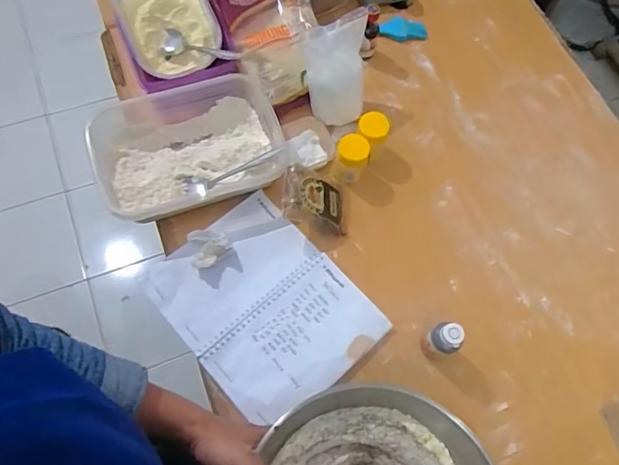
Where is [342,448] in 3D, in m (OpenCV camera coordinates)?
(0.037, 0.242, 0.552)

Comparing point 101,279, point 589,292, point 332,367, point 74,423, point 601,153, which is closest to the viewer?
point 74,423

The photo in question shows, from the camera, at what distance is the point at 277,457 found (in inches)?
20.26

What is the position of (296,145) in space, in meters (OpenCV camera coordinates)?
(-0.019, -0.127, 0.721)

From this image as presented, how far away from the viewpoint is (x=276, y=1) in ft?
2.402

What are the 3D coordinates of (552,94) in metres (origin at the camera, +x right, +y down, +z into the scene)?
(0.394, -0.223, 0.799)

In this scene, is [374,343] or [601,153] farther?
[601,153]

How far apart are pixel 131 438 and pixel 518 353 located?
47.8 cm

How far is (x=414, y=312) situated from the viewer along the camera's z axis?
2.124 feet

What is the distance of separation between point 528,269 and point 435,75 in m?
0.355

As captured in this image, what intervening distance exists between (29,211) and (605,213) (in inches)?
57.29

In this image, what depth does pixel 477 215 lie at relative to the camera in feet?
2.316

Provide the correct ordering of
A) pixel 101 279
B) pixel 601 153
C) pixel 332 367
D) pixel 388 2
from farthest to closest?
1. pixel 101 279
2. pixel 388 2
3. pixel 601 153
4. pixel 332 367

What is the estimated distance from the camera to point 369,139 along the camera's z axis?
688 millimetres

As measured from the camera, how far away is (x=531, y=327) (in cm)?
64.2

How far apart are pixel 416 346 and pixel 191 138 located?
43.2 cm

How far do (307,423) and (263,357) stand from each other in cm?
10.6

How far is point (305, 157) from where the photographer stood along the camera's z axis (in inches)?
28.33

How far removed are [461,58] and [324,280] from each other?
1.517 ft

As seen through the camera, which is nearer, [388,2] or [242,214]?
[242,214]

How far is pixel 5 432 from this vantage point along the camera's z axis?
260 mm

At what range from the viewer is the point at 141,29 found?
0.734 metres
